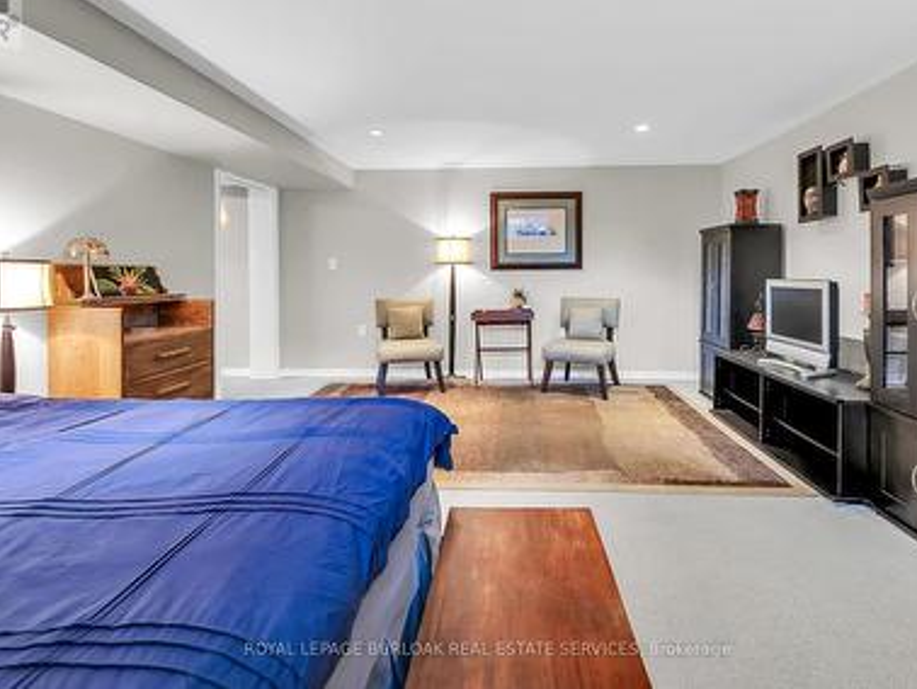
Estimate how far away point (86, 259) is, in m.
3.14
